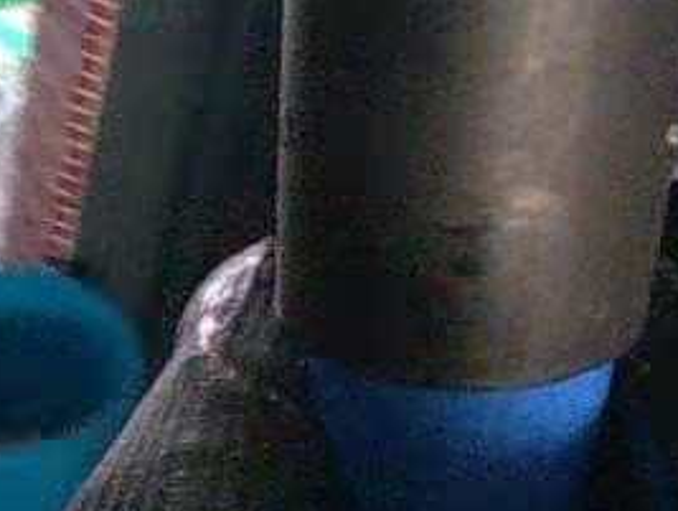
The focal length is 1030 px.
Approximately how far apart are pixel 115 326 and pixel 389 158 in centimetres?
96.4

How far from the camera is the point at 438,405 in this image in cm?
6.6

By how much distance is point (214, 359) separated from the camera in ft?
0.206

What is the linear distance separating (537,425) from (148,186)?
103.6 centimetres

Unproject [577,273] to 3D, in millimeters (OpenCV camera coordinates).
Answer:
(14, 1, 62)

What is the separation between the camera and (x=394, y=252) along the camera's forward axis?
2.37 inches

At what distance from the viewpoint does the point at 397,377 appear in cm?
6.1

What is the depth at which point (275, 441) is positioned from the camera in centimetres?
6.1

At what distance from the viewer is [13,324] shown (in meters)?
1.035

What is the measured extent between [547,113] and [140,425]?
0.036m

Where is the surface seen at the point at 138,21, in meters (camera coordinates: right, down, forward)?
(-0.190, -0.223, 0.969)

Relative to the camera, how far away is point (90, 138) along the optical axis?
3.368ft

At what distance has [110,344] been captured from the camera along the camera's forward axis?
1000 mm

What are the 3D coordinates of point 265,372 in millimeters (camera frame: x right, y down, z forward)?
(-4, 7, 63)

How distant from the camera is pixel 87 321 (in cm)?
101.7
